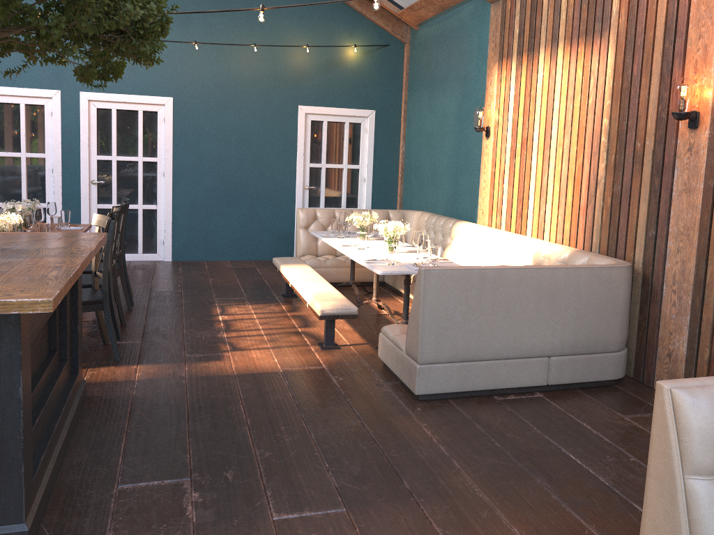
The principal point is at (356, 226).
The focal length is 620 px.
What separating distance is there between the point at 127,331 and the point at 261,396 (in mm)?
1818

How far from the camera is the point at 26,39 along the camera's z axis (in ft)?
10.5

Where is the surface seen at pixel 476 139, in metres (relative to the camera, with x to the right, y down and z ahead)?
(1.35, -0.98, 6.97)

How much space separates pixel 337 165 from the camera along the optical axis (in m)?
8.98

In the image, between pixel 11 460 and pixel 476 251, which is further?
pixel 476 251

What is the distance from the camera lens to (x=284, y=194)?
8.79 m

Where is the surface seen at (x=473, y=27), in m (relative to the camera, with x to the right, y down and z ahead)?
(1.33, -2.28, 7.07)

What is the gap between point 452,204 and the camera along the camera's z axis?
7550mm

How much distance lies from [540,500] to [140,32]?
296cm

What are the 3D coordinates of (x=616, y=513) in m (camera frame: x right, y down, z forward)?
(1.15, 1.27, 2.73)

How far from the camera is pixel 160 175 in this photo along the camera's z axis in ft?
27.3

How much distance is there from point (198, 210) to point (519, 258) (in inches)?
186

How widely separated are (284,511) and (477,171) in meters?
4.95

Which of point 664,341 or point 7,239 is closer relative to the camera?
point 7,239

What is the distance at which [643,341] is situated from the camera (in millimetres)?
4378

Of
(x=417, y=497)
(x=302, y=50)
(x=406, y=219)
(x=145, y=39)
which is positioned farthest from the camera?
(x=302, y=50)

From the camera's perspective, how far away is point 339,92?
8.84 meters

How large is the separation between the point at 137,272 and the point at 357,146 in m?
3.54

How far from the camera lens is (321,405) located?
3.77 m

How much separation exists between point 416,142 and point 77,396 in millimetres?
6130

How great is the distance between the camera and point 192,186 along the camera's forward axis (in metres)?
8.41

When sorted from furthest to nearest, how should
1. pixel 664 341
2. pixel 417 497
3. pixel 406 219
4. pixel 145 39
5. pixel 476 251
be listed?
pixel 406 219 > pixel 476 251 > pixel 664 341 > pixel 145 39 > pixel 417 497

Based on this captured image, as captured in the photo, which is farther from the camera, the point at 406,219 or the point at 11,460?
the point at 406,219
